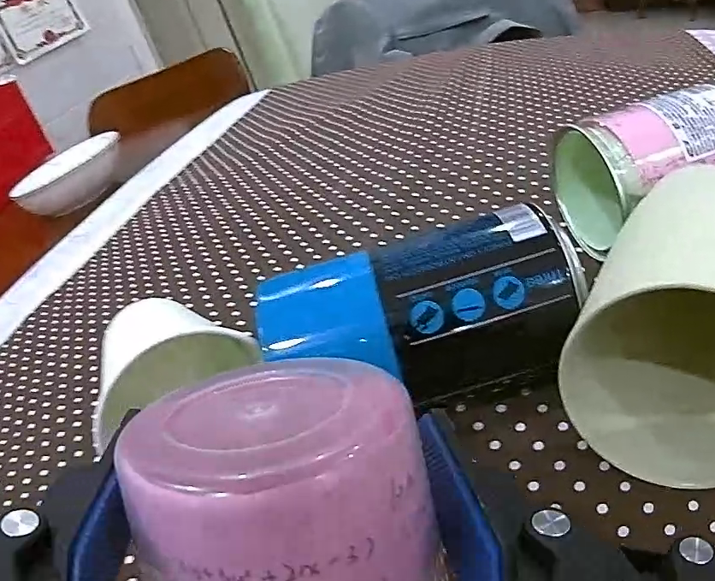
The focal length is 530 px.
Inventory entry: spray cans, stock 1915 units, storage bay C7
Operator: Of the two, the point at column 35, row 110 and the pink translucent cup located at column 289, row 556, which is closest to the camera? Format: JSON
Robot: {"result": "pink translucent cup located at column 289, row 556"}
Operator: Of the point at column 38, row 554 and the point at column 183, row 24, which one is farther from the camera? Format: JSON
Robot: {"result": "point at column 183, row 24"}
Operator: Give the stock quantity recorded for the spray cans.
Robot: 1915 units
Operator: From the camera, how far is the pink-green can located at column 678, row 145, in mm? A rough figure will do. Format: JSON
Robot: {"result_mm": 186}
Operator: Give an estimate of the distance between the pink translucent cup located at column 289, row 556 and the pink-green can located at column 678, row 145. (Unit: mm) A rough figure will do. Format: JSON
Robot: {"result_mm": 209}
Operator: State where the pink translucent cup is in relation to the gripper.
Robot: Between the gripper's jaws
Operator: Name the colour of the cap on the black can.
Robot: Bright blue
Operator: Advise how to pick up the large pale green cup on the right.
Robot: Steady it so it doesn't roll, then grip gently
